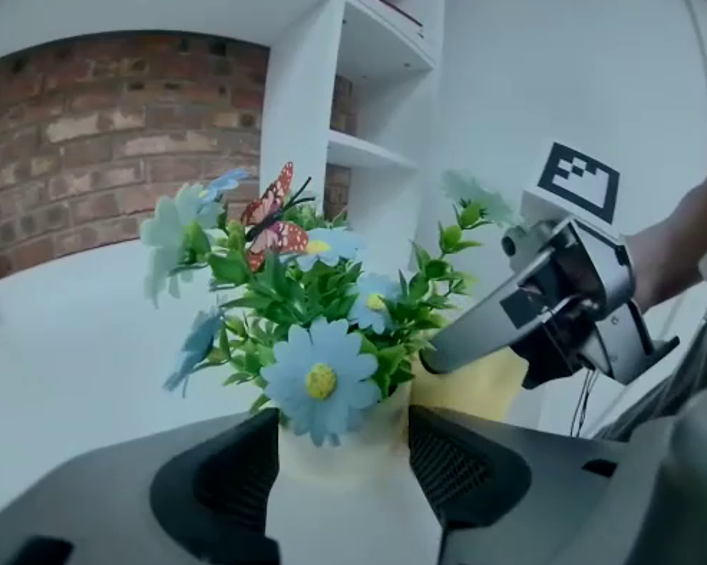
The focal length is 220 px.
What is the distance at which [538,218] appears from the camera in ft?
0.396

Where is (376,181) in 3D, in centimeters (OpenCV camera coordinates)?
(6.2, -27.2, 55.9)

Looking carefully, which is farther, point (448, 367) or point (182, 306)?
point (182, 306)

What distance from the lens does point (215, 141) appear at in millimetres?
409

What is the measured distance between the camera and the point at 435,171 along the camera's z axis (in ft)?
1.463

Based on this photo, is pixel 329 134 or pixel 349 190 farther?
pixel 349 190

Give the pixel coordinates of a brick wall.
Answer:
(99, 138)

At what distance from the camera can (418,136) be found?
450mm

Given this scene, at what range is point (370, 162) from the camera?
45.8 cm

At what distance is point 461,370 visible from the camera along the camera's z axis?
0.127 meters

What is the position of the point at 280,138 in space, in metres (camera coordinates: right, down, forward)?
(-0.133, -0.273, 0.359)

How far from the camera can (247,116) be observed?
0.432 m

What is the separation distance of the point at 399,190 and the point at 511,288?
1.539 feet

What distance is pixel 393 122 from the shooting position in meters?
0.480

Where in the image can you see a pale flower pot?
(347, 512)

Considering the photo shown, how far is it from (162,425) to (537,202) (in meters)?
0.327

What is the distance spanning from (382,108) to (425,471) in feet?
2.236

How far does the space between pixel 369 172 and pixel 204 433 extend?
24.87 inches
